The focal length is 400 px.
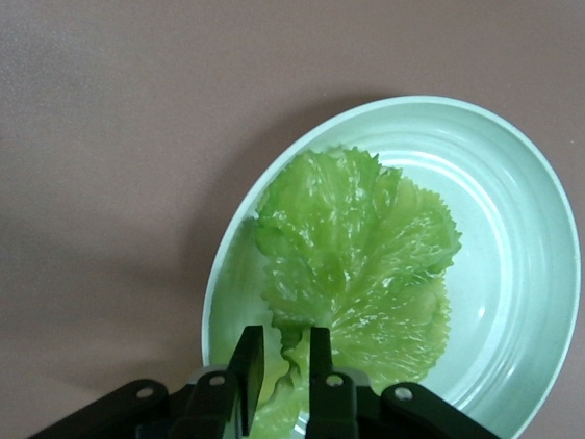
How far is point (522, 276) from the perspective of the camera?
21.7 cm

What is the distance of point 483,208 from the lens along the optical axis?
20.8 centimetres

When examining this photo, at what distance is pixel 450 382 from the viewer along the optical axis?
8.68 inches

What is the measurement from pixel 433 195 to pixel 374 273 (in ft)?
0.150

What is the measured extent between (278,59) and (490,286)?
0.164 m

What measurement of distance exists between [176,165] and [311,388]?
108mm

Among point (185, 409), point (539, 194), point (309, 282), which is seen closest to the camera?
point (185, 409)

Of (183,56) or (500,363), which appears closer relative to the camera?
(183,56)

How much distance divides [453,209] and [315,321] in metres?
0.099

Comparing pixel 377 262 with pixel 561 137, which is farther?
pixel 561 137

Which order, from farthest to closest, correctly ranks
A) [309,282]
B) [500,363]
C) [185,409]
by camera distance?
[500,363] > [309,282] > [185,409]

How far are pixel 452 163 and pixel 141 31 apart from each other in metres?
0.153

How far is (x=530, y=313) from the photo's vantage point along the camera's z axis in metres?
0.219

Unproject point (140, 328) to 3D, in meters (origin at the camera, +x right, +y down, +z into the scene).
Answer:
(-0.067, 0.048, 0.180)

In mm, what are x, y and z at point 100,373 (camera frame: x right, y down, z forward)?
(-83, 67, 178)

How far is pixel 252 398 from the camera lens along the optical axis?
0.439 ft

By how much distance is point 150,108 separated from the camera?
0.557 ft

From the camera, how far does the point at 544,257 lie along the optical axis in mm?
212

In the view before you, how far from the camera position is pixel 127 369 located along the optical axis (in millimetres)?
181

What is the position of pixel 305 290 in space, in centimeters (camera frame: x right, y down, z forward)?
(0.5, 2.8, 15.8)

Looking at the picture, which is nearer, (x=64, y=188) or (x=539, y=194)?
(x=64, y=188)

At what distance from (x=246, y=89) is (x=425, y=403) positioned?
0.141 metres

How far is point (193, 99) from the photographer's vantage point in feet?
0.570
